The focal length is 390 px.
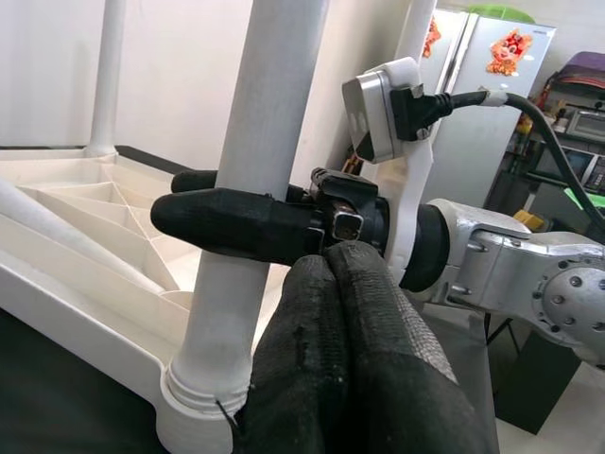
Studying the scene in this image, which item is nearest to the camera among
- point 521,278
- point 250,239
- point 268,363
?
point 268,363

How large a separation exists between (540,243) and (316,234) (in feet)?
0.397

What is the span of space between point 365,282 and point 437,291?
0.137m

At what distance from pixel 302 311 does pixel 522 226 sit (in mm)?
179

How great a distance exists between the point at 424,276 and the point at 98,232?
0.214 m

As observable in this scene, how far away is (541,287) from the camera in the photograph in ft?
0.607

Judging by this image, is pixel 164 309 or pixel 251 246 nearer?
pixel 251 246

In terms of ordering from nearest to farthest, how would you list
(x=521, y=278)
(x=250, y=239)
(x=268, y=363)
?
(x=268, y=363) → (x=250, y=239) → (x=521, y=278)

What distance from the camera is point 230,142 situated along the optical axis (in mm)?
142

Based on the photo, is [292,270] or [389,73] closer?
[292,270]

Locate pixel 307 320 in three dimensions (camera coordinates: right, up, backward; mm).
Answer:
(0, -15, -63)

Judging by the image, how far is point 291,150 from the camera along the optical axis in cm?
14.3

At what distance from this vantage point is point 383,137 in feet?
0.516

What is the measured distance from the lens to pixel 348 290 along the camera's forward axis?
6.7 cm

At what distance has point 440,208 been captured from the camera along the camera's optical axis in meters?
0.189

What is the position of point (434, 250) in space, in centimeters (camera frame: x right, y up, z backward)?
(5.8, -1.1, -17.8)

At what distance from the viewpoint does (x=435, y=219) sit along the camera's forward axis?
18.2cm

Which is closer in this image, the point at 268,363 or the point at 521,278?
the point at 268,363

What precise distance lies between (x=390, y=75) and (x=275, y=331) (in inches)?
4.70

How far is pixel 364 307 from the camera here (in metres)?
0.063

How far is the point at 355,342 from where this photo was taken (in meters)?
0.062

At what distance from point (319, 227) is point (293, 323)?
81 mm

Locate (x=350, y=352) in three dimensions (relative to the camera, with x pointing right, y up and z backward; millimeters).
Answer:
(7, -20, -62)
